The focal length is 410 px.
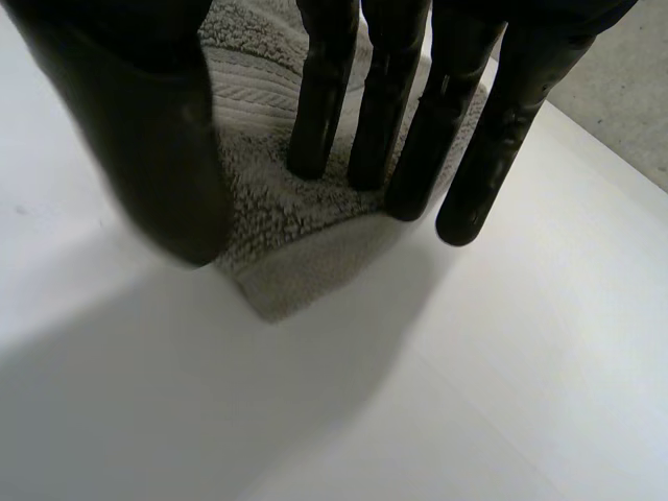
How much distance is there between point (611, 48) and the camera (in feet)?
1.641

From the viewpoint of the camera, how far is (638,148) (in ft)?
1.716

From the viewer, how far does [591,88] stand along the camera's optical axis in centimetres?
52.6

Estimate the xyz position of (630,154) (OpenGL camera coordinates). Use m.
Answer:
(0.391, 0.120, -0.530)

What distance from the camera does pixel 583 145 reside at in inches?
18.78

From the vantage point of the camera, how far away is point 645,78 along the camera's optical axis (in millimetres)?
493

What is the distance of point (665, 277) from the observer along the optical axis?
293 mm

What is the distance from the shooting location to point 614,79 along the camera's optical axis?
0.511 meters

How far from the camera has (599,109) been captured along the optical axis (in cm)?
53.0

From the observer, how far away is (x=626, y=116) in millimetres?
517

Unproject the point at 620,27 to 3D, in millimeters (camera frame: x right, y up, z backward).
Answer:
(348, 263, -489)
